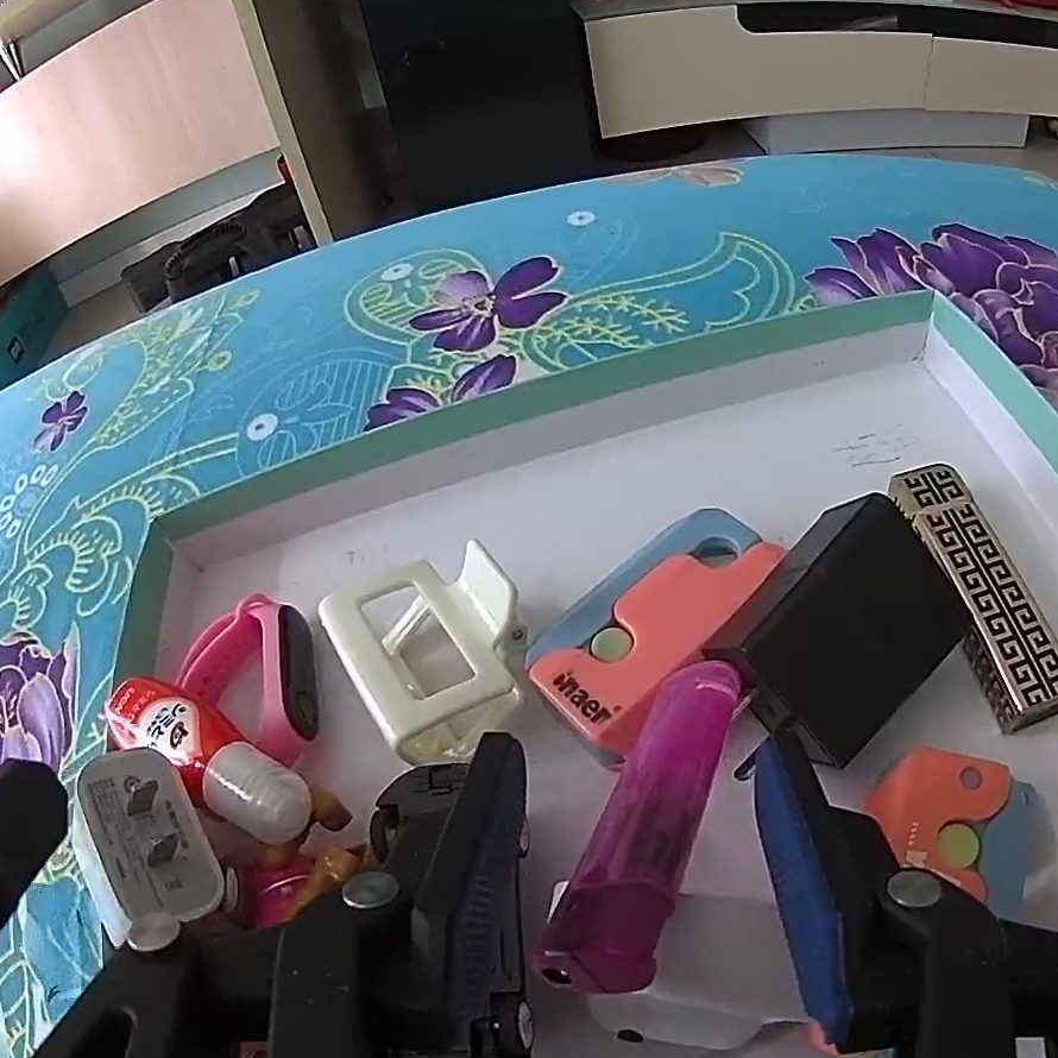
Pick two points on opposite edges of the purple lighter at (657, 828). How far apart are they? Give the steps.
Real span ≈ 1.6 cm
Edges: (603, 811), (695, 840)
Span in the image = √((695 − 603)² + (840 − 811)²) = 96 px
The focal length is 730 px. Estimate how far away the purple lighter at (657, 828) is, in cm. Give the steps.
Depth = focal length × real span / span in the image = 730 × 1.6 / 96 = 12.2 cm
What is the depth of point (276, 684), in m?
0.180
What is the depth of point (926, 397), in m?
0.240
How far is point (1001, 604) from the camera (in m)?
0.173
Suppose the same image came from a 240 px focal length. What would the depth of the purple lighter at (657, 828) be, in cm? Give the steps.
Depth = focal length × real span / span in the image = 240 × 1.6 / 96 = 4.0 cm
